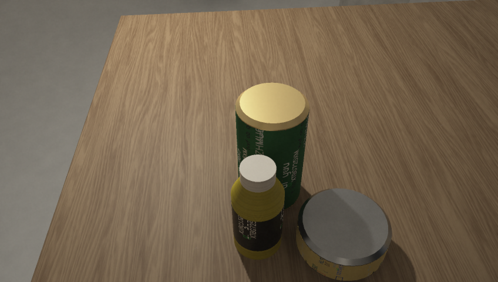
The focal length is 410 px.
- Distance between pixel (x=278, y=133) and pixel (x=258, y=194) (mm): 54
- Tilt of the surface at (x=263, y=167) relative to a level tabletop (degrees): 0
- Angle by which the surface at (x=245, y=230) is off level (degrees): 90
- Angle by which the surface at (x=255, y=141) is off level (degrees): 90
